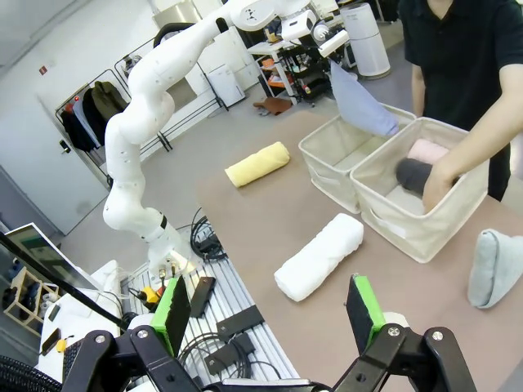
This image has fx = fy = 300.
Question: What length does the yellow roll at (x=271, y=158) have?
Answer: 21.1 centimetres

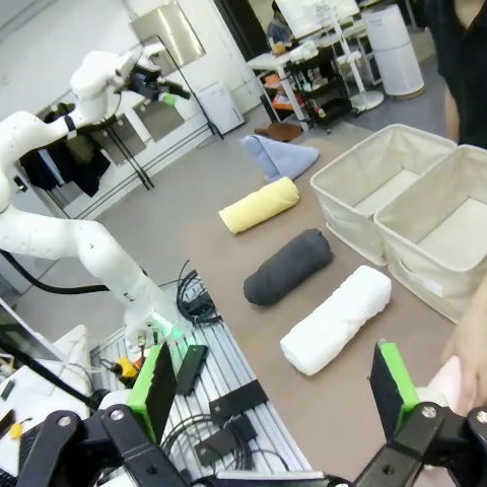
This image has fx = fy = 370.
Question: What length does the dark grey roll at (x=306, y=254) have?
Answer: 20.7 centimetres

